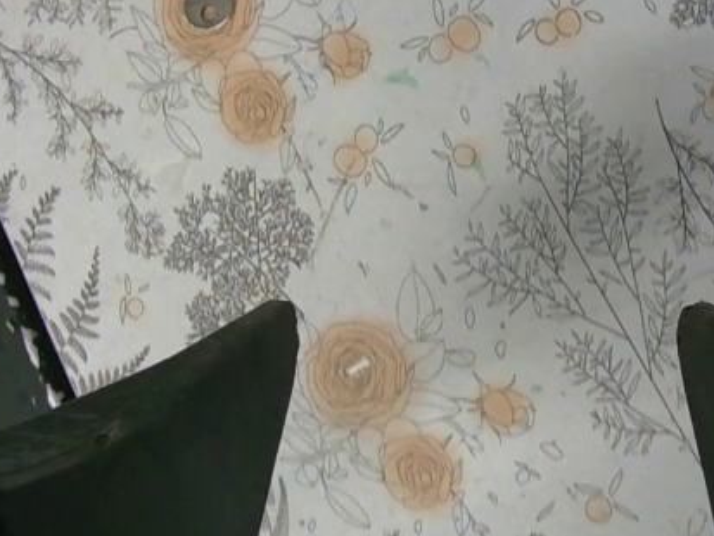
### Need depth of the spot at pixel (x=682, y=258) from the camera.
About 23.9 cm from the camera.

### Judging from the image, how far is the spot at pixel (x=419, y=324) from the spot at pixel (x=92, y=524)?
I get 19.5 cm.

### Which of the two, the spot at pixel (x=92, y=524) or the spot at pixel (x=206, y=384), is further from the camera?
The farther one is the spot at pixel (x=206, y=384).

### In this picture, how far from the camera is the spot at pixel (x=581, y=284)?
About 25.1 cm.

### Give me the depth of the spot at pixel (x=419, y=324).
It's roughly 27.0 cm from the lens.

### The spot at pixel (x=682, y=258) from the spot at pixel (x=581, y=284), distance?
Around 3.5 cm, point to point.

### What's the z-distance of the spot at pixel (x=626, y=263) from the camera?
I'd estimate 24.5 cm.

